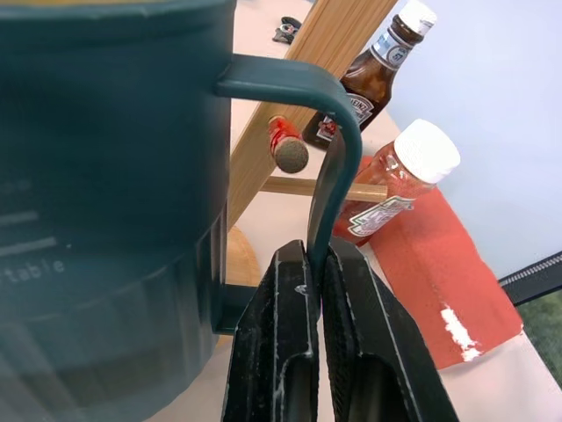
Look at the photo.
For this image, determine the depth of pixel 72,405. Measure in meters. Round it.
I'd estimate 0.09 m.
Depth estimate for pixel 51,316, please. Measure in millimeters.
I'd estimate 71 mm.
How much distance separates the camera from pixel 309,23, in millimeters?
It's about 110 mm away.
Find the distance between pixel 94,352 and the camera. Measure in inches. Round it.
Depth: 3 in.
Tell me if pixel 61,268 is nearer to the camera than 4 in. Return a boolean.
true
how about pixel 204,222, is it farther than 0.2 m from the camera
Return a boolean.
false
